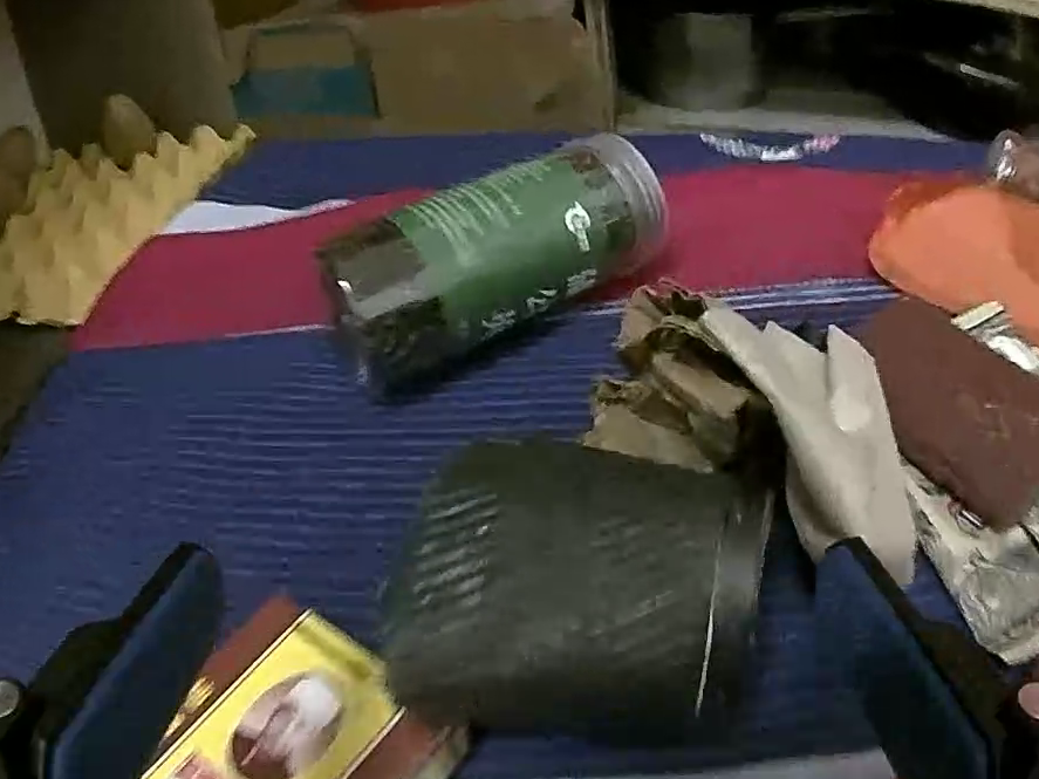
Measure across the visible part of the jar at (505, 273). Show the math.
Real size ≈ 5.3 cm
Edge pixels: (466, 184), (527, 322)
Size in pixels = √((527 - 466)² + (322 - 184)²) = 151 px
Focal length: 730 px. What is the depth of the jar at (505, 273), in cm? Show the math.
Depth = focal length × real size / size in pixels = 730 × 5.3 / 151 = 25.6 cm
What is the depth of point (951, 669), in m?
0.07
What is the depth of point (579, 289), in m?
0.27
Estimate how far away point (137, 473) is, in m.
0.23
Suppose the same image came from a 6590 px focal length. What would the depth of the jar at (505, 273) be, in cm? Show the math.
Depth = focal length × real size / size in pixels = 6590 × 5.3 / 151 = 231.3 cm
